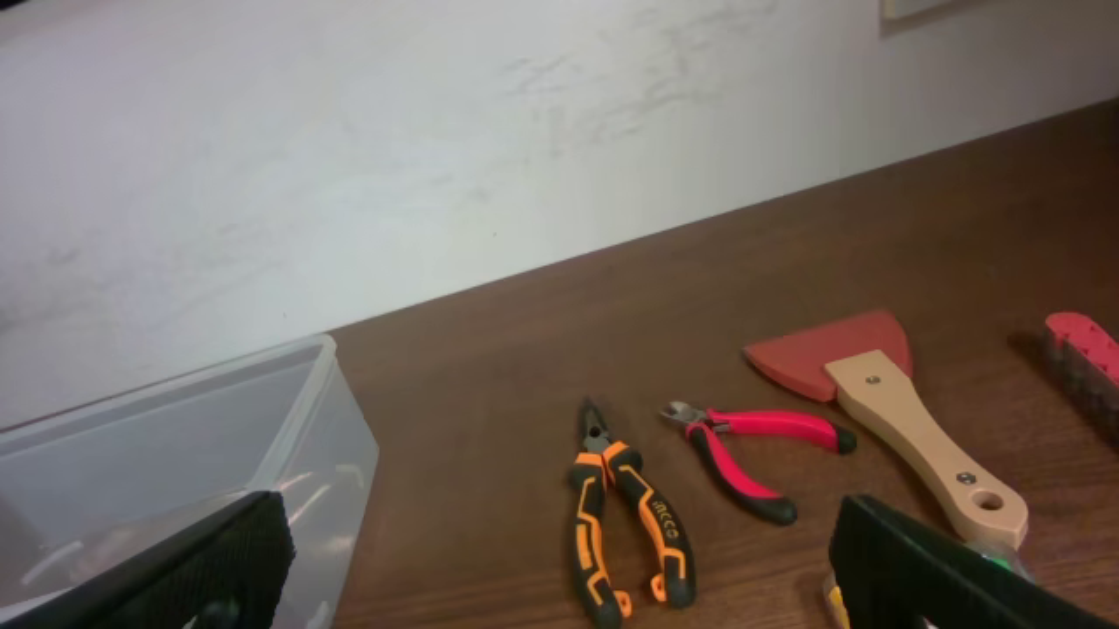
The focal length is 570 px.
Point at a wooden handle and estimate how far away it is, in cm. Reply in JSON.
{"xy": [892, 400], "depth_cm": 29.6}
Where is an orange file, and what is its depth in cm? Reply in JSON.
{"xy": [1088, 355], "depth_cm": 28.0}
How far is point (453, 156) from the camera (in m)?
0.587
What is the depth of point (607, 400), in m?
0.399
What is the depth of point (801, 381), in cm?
34.0
